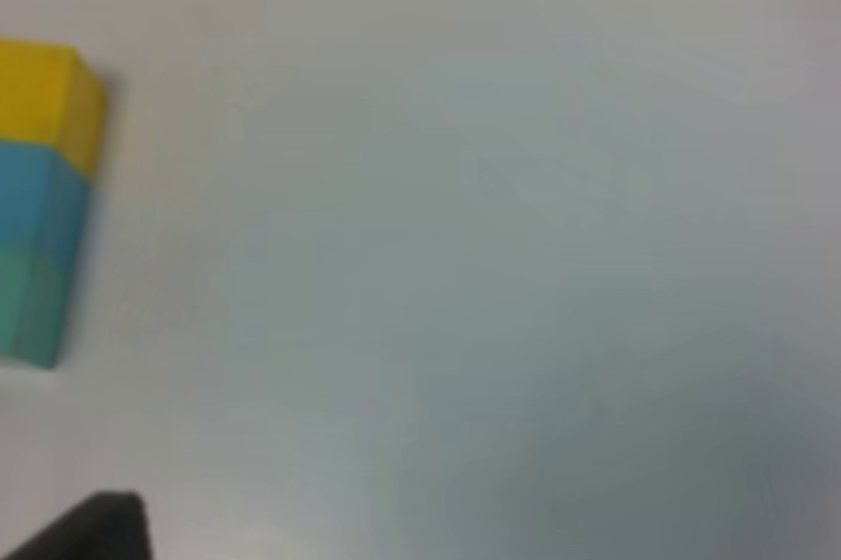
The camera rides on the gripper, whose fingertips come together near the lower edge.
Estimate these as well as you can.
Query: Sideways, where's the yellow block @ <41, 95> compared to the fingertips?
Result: That's 16.3 centimeters left.
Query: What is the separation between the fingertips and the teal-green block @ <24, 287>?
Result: approx 27.5 centimeters
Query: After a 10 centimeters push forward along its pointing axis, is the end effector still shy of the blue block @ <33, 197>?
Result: yep
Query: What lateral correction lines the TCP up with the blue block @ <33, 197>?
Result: Around 16.3 centimeters left.
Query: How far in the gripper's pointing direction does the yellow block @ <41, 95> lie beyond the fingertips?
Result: 25.8 centimeters along the approach axis.
